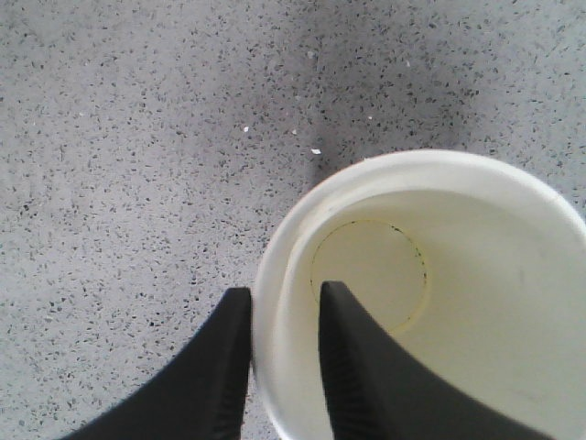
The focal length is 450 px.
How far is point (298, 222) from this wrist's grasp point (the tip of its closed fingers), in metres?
0.027

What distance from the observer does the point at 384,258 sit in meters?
0.236

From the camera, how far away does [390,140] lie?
9.41 inches

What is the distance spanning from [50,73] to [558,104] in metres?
0.269

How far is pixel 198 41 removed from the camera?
0.823 ft

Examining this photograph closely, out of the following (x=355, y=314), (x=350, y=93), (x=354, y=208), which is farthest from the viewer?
(x=350, y=93)

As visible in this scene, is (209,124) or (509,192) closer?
(509,192)

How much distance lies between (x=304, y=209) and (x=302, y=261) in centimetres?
9.6

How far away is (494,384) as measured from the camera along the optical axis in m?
0.147

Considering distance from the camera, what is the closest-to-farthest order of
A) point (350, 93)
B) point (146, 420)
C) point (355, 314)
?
point (146, 420)
point (355, 314)
point (350, 93)

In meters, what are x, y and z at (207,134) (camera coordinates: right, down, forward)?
(-0.042, -0.036, 0.249)

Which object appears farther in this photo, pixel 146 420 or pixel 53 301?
pixel 53 301

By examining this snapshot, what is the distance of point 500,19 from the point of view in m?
0.240

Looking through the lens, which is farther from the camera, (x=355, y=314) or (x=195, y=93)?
(x=195, y=93)

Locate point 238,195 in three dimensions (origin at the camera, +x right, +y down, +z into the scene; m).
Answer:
(-0.025, -0.003, 0.244)

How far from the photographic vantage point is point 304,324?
177 millimetres

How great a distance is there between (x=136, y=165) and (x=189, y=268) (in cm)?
6.3

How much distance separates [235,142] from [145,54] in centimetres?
7.1

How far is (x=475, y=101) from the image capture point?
9.33 inches

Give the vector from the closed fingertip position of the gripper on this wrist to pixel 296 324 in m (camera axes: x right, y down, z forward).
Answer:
(0.004, 0.014, 0.043)

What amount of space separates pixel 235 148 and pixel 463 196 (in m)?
0.139

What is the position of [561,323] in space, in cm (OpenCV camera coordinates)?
(7.3, 3.2, 12.1)

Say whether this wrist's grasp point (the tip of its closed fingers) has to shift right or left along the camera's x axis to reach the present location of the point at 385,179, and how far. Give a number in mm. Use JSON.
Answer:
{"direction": "right", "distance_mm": 27}

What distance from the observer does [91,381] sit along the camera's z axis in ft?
0.795

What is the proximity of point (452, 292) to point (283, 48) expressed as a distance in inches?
5.93

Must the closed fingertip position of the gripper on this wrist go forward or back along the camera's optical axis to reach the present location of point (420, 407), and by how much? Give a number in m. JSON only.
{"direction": "back", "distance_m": 0.054}

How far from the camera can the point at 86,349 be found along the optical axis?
244 millimetres
